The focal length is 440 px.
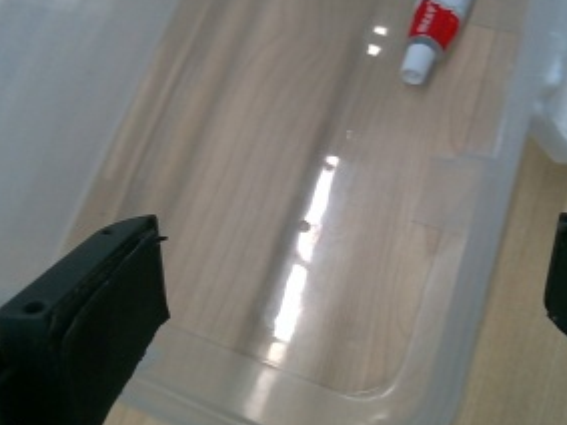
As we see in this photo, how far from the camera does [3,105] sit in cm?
29.9

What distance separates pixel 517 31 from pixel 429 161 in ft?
0.30

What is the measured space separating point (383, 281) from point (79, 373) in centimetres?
17.5

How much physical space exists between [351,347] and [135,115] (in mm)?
190

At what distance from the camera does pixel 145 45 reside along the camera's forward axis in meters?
0.29

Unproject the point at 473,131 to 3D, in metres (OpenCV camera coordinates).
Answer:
(0.102, -0.043, 0.226)

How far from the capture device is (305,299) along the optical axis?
226 mm

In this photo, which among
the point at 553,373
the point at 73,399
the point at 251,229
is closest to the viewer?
the point at 73,399

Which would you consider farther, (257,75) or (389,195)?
(257,75)

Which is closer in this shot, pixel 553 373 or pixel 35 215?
pixel 553 373

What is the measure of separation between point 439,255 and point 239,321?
0.358 ft

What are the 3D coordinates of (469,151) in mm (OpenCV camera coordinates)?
(98, -32, 224)

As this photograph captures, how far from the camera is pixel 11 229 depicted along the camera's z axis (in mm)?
272

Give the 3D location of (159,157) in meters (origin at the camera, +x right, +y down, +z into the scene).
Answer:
(-0.074, -0.033, 0.265)

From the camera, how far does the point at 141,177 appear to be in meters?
0.26

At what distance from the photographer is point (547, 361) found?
0.636 feet

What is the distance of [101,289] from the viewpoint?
0.231ft

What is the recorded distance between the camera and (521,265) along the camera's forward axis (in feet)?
0.67

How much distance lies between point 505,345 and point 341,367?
7.9 cm

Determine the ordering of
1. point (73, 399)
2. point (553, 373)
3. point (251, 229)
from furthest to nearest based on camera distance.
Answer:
point (251, 229)
point (553, 373)
point (73, 399)

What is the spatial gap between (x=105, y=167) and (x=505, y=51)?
0.24 m

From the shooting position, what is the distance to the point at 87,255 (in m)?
0.08

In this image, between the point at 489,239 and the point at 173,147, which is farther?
the point at 173,147
